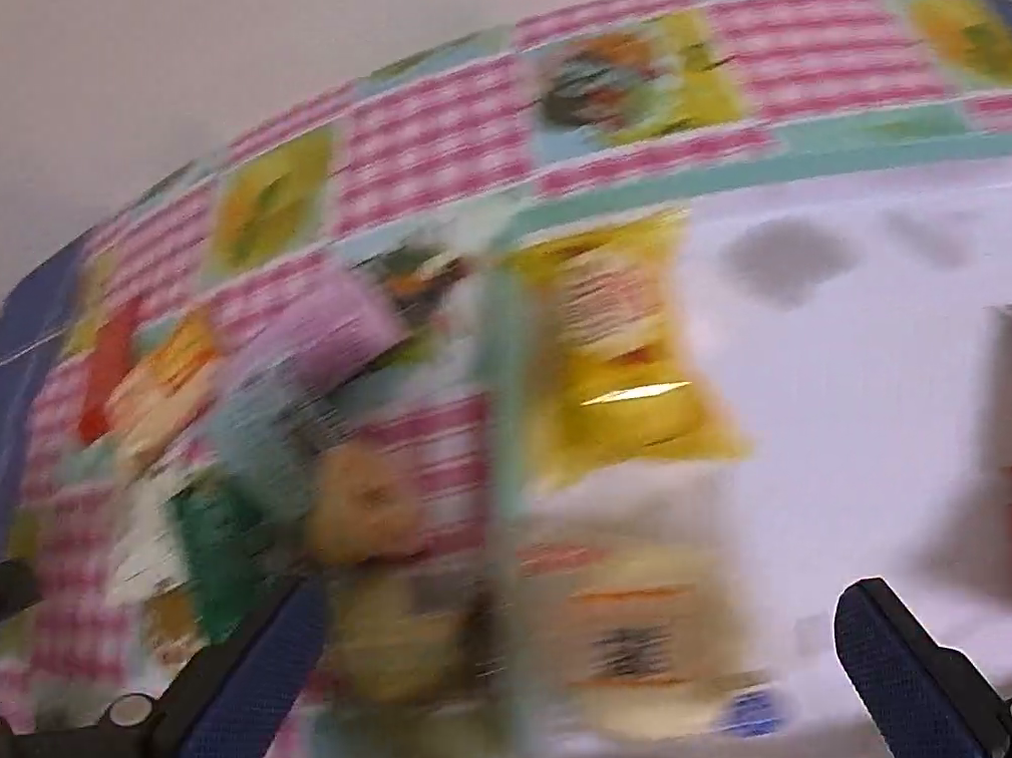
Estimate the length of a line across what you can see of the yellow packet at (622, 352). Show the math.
True size ~ 8.1 cm
Edge pixels: (603, 226), (639, 456)
Apparent size = sqrt((639 - 603)**2 + (456 - 226)**2) = 233 px
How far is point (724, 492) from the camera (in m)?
0.206
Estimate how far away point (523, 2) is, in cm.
36.8
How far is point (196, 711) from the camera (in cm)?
6.2
